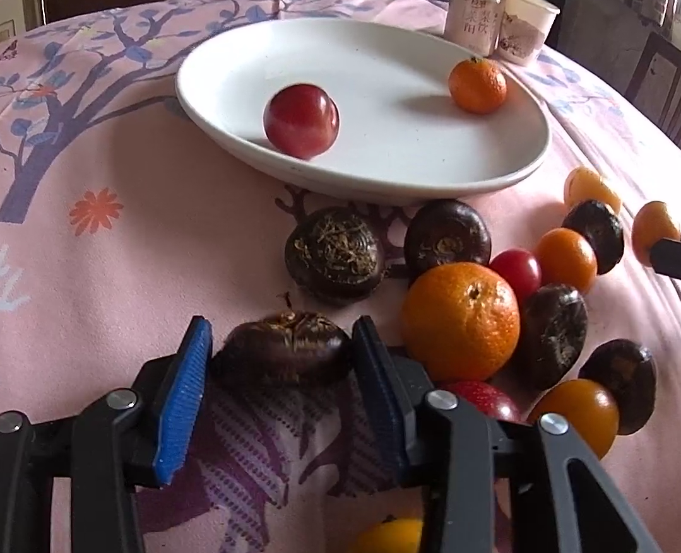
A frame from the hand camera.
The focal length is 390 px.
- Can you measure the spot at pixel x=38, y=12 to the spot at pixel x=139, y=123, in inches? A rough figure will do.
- Measured in 3D, the distance from the spot at pixel x=38, y=12 to the spot at pixel x=139, y=123 is 38 inches.
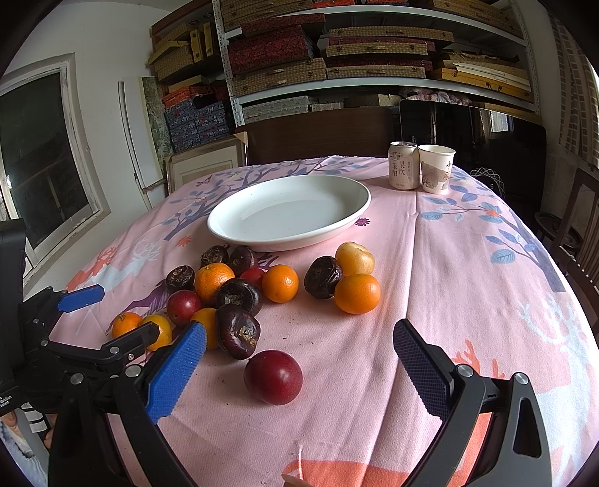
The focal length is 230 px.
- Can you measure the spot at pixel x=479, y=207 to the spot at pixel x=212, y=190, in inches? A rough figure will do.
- Measured in 3D, the distance from the spot at pixel x=479, y=207 to the spot at pixel x=212, y=190 is 25 inches.
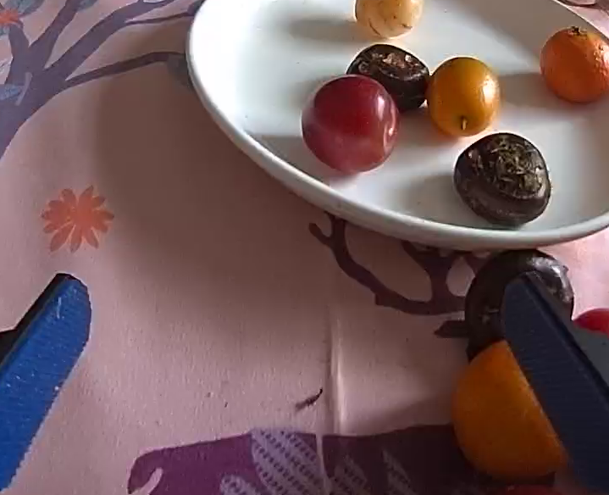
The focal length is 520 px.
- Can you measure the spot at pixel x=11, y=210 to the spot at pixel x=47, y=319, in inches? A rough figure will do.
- Measured in 3D, the distance from the spot at pixel x=11, y=210 to the spot at pixel x=47, y=319 is 5 inches.
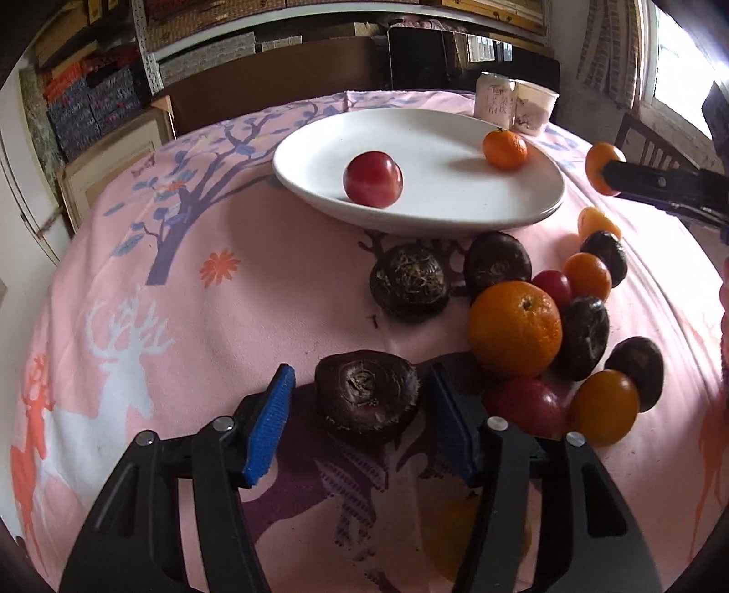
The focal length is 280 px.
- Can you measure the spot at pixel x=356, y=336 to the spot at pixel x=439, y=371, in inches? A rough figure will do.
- Measured in 3D, the distance from the spot at pixel x=356, y=336 to the spot at pixel x=439, y=371 is 2 inches.
